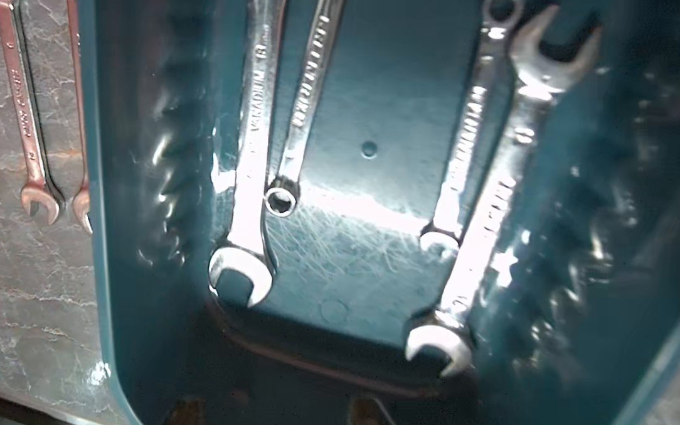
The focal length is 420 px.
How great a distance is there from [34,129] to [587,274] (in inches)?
9.43

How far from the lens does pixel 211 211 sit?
0.624 feet

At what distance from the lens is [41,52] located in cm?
17.2

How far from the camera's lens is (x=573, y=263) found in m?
0.15

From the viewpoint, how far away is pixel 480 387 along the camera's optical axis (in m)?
0.20

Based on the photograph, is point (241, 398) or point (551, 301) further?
point (241, 398)

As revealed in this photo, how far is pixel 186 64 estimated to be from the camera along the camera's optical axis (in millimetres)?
157

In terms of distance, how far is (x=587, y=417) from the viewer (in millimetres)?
142

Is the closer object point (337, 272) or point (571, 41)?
point (571, 41)

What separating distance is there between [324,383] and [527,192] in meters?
0.12

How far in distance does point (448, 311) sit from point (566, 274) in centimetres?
5.5

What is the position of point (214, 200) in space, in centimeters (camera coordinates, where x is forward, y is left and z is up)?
(18.8, 5.9, 0.5)

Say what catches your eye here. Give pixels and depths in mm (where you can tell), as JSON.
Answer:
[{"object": "short combination wrench", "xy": [470, 122], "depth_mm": 165}, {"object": "longer open-end wrench", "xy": [498, 194], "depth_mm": 175}, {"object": "slim combination wrench", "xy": [318, 49], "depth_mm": 160}, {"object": "broad open-end wrench", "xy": [256, 89], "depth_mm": 167}, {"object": "storage box", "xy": [123, 89]}]

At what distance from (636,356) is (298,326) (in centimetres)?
13.3

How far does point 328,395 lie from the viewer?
0.21m

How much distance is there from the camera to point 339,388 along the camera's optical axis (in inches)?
8.52

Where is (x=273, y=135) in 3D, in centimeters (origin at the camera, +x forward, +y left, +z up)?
(17.6, 2.9, 3.1)

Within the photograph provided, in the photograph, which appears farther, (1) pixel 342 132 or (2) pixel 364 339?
(2) pixel 364 339
